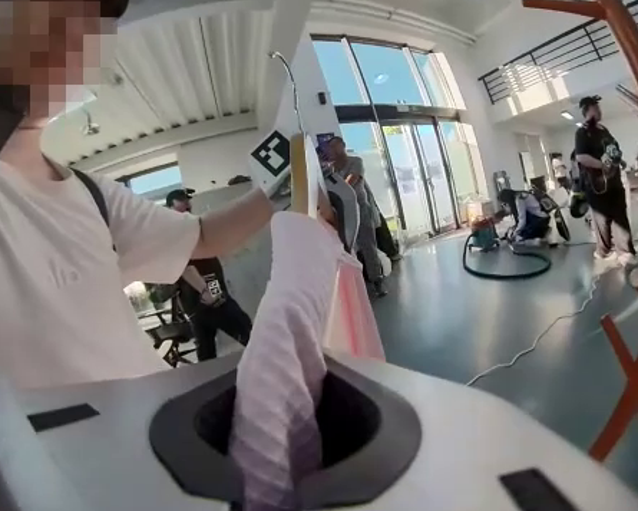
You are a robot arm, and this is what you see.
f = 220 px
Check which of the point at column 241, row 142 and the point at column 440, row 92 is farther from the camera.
The point at column 440, row 92.
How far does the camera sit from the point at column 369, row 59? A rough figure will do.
Around 3.4 m.
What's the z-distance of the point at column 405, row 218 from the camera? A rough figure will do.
Around 4.0 m.
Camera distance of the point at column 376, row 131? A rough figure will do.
Around 3.7 m.
